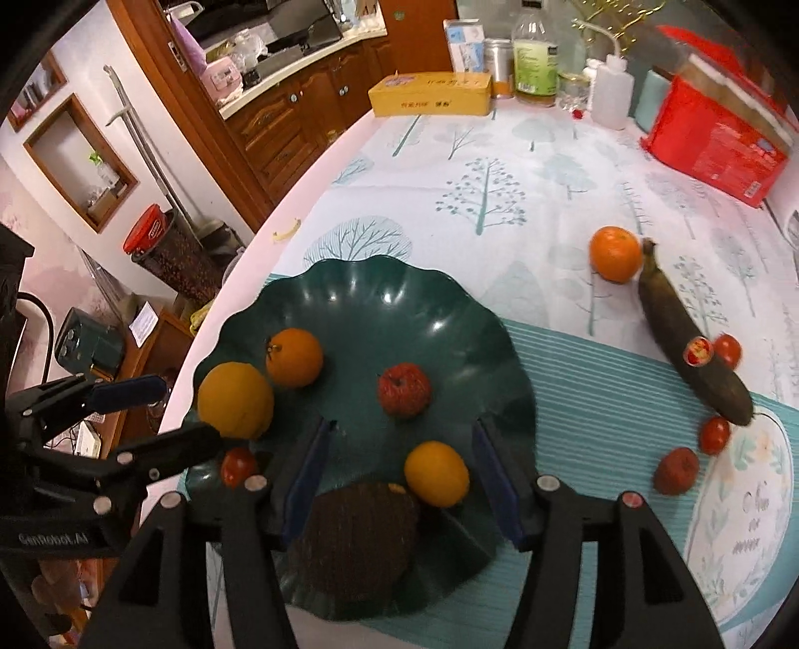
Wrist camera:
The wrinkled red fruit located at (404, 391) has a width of 0.03 meters.
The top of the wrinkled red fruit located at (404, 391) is 0.03 meters above the table.
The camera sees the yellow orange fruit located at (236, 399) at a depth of 0.17 meters.
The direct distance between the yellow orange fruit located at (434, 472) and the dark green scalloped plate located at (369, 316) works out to 0.11 meters.
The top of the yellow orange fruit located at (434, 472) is 0.03 meters above the table.
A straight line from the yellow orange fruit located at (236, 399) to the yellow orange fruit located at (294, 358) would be 0.05 meters long.
